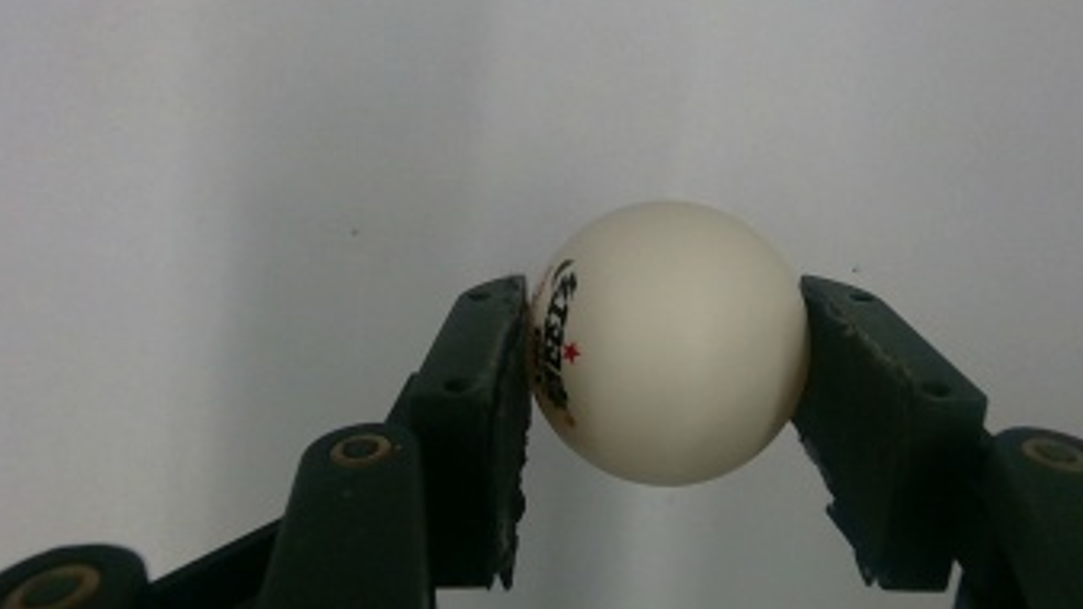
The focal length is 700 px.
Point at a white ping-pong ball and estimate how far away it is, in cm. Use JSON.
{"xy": [671, 338], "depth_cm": 7.4}
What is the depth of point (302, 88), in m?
0.183
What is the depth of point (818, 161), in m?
0.173
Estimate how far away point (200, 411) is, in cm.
18.7
